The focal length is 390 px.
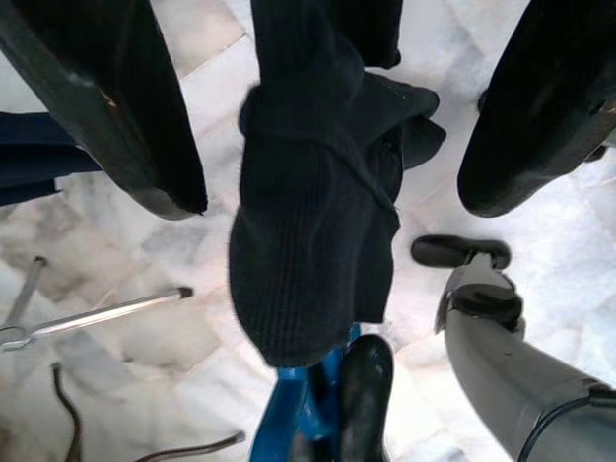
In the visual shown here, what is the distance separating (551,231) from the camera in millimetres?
715

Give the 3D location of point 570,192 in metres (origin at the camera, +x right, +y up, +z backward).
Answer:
(0.466, 0.068, -0.690)

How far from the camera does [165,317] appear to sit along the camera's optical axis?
98.5cm

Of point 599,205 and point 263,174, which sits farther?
point 599,205

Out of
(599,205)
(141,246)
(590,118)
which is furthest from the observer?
(141,246)

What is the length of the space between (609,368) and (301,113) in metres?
0.959

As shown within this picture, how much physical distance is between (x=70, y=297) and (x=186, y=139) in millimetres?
1127

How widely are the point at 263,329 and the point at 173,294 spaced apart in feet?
3.010

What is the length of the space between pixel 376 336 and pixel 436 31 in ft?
2.373

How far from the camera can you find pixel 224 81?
0.804 m

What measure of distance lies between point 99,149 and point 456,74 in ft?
2.457

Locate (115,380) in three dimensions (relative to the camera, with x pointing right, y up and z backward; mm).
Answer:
(-533, -416, -1074)

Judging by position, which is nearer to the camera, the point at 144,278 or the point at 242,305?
the point at 242,305

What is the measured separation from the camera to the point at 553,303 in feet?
2.470

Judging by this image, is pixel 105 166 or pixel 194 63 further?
pixel 194 63

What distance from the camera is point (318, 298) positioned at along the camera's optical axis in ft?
0.227

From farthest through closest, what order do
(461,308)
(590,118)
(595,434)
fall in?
(461,308) → (595,434) → (590,118)

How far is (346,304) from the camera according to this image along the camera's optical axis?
0.072 m

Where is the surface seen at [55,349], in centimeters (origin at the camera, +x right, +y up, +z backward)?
(-70.8, -33.2, -108.6)

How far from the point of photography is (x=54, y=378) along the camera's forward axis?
1039 millimetres

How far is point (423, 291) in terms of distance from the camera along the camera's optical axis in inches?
32.03

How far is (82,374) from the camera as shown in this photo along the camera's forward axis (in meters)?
1.091

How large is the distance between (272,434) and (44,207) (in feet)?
3.574
